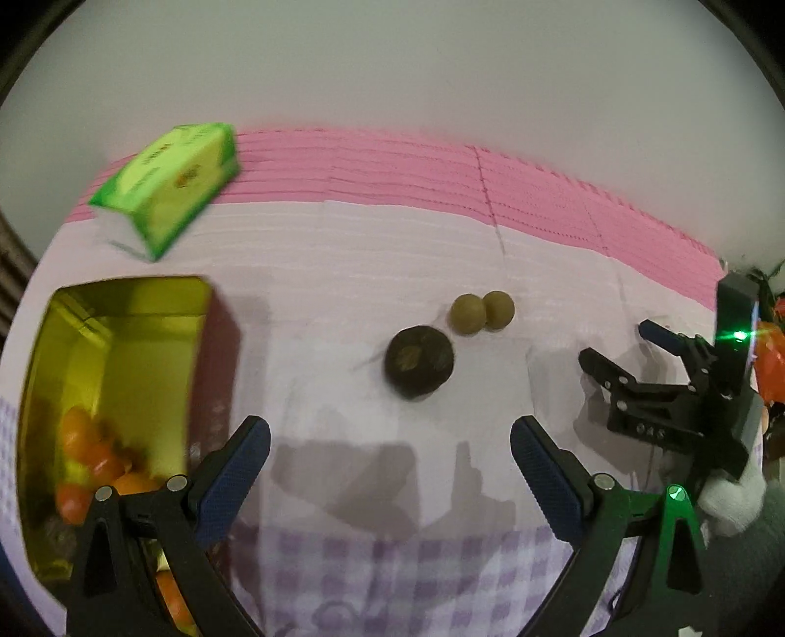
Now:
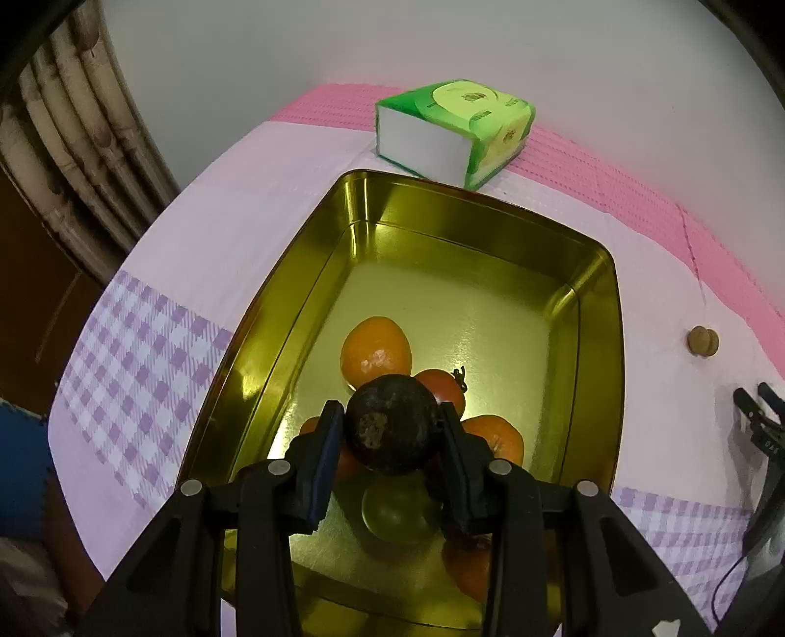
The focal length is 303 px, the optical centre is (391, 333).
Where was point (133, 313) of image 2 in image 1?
[6, 425]
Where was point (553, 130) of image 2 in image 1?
[297, 126]
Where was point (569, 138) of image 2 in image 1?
[317, 127]
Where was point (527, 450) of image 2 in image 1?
hidden
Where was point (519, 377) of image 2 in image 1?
[174, 432]
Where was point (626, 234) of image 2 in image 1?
[350, 215]
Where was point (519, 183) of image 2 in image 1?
[220, 213]
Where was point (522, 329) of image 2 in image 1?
[177, 383]
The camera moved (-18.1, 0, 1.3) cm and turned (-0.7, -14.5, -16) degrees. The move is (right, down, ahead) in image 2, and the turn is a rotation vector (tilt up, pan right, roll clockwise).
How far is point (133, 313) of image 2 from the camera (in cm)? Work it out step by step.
In image 1: (6, 425)
Lens distortion: too large to triangulate
Estimated depth ≈ 18.0 cm
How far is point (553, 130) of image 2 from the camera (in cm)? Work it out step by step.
In image 1: (297, 126)
Lens distortion: too large to triangulate
Estimated depth ≈ 29.3 cm
